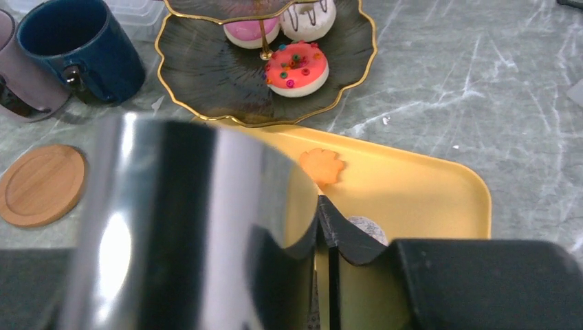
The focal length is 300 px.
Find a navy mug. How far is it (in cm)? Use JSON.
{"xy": [71, 37], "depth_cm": 33.4}
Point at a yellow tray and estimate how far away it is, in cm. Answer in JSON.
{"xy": [418, 192], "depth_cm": 28.7}
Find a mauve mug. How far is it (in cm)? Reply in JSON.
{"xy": [35, 94], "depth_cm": 31.7}
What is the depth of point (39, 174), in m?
0.310
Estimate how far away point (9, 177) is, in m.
0.311
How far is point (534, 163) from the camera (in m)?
0.297
